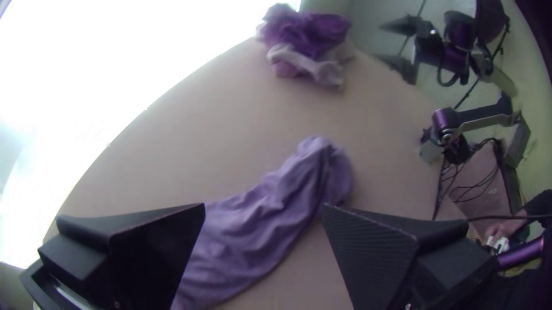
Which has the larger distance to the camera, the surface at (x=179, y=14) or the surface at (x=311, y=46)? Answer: The surface at (x=179, y=14).
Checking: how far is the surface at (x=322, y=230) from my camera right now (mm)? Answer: 333 mm.
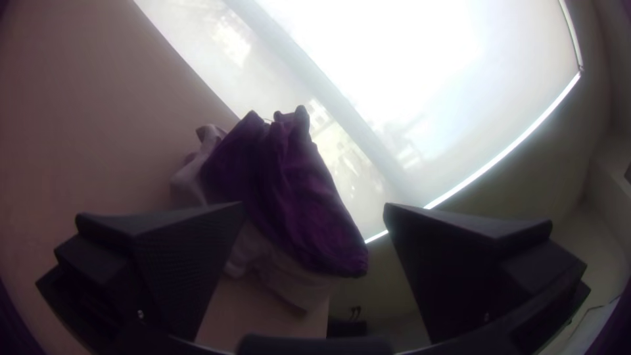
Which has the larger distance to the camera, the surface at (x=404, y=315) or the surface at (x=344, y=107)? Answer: The surface at (x=404, y=315).
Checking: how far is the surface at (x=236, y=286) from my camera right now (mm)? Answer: 261 mm.
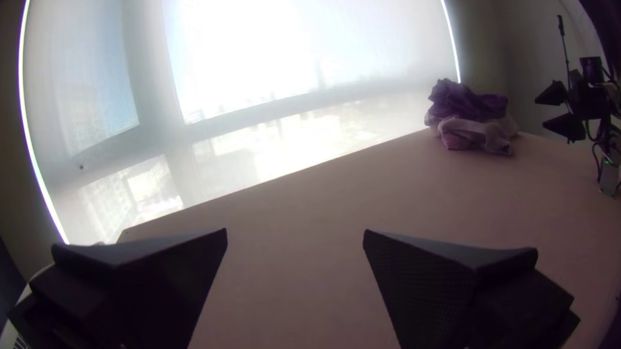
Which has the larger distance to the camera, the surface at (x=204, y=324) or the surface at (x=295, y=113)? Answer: The surface at (x=295, y=113).
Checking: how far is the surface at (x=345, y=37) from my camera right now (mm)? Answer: 735 mm.
